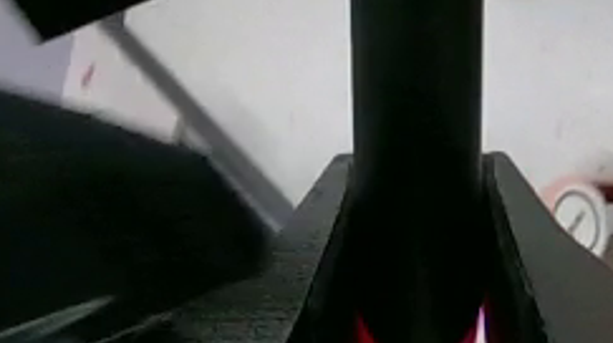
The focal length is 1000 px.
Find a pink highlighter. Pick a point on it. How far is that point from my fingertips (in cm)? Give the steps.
Where the fingertips would meet: at (424, 160), depth ≈ 14.9 cm
Pink highlighter: at (420, 3), depth ≈ 9.2 cm
Ahead = object depth - fingertip depth = 9.2 - 14.9 = -5.7 cm
Right of the fingertips ≈ 0.0 cm
Down from the fingertips ≈ -2.1 cm
Total distance = √(ahead² + right² + down²) = √((-5.7)² + 0.0² + (-2.1)²) = 6.1 cm
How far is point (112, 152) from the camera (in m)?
0.082
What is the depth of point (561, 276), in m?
0.099
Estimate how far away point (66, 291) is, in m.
0.085
